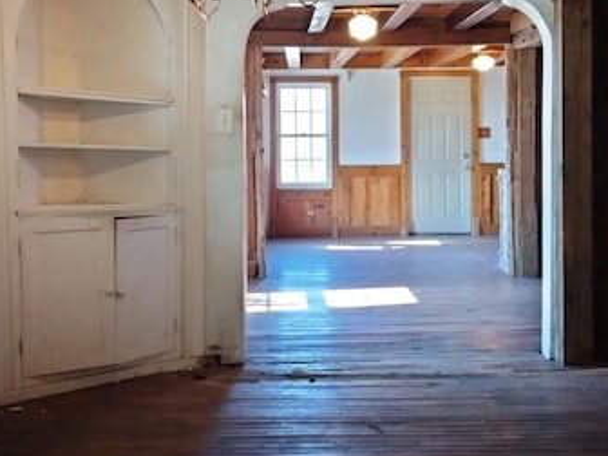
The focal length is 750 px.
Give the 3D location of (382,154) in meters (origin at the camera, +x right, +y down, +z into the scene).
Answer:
(1.10, -1.03, 10.45)

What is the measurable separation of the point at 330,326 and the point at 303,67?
5.56m

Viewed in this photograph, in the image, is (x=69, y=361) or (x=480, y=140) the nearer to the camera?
(x=69, y=361)

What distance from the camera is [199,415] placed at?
3452mm

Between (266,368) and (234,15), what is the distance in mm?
1943

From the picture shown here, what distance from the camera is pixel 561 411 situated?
346 centimetres

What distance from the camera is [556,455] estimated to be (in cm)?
298

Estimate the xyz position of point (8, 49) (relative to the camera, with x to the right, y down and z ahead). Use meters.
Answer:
(-1.38, -0.83, 3.44)

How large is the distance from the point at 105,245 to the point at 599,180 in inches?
106

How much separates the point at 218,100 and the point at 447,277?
3.60 m

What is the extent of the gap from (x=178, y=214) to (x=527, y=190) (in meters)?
4.09

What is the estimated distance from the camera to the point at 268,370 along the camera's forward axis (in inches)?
163

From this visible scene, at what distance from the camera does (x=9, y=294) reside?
3.53m

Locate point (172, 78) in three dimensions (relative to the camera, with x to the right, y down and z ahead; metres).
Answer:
(-0.71, -0.81, 4.01)

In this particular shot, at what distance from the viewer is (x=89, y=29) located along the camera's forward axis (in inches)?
159

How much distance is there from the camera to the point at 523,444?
3.10 metres

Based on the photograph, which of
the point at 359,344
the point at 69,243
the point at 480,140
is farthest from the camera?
the point at 480,140

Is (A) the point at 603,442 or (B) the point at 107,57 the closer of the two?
(A) the point at 603,442

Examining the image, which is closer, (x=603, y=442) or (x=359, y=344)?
(x=603, y=442)

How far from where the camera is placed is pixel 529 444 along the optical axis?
3.10 metres

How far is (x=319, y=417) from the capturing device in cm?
343

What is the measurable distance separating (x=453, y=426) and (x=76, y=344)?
186 centimetres

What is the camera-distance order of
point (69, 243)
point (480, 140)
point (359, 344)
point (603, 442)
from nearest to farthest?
point (603, 442), point (69, 243), point (359, 344), point (480, 140)
